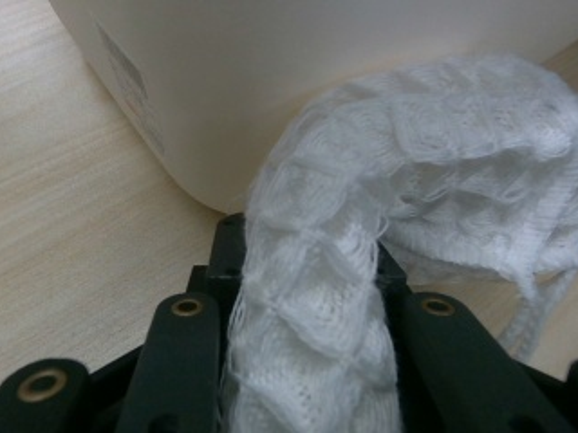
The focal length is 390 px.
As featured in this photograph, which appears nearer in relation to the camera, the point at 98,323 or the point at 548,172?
the point at 548,172

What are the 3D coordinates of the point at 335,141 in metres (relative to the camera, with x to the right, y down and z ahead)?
(0.009, -0.015, 0.080)

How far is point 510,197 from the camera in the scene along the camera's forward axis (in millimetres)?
96

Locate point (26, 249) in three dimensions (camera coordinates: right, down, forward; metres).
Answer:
(-0.094, 0.012, 0.132)

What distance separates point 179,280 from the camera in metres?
0.13

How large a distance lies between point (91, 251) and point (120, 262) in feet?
0.04

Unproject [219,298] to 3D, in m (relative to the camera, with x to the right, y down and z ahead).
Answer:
(-0.015, 0.017, 0.081)

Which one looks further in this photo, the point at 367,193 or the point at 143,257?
the point at 143,257

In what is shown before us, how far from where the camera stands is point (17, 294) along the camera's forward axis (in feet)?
0.41

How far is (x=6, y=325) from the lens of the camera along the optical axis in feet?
0.39

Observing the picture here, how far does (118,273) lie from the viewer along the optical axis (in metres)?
0.13

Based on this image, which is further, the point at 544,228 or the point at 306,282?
the point at 544,228

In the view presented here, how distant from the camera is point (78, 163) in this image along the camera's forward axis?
15.1 centimetres

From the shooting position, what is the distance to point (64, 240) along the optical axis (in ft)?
0.44

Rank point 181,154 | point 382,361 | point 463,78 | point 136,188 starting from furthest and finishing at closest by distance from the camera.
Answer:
point 136,188 → point 181,154 → point 463,78 → point 382,361

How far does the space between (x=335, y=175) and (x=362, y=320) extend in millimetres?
27

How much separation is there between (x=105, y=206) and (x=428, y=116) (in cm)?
11.6

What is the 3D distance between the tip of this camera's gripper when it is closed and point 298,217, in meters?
0.04

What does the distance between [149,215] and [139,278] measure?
0.03 metres

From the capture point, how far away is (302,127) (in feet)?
0.28

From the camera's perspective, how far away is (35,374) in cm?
5.8

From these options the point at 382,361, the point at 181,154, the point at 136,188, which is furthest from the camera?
the point at 136,188

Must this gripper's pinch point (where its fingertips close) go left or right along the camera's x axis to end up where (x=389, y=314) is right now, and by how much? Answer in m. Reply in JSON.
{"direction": "right", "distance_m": 0.020}

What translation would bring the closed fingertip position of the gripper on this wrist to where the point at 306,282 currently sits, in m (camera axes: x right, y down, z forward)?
(0.003, 0.004, -0.044)

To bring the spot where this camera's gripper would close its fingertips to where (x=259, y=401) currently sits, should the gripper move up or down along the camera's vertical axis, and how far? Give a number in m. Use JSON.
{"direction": "down", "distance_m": 0.022}
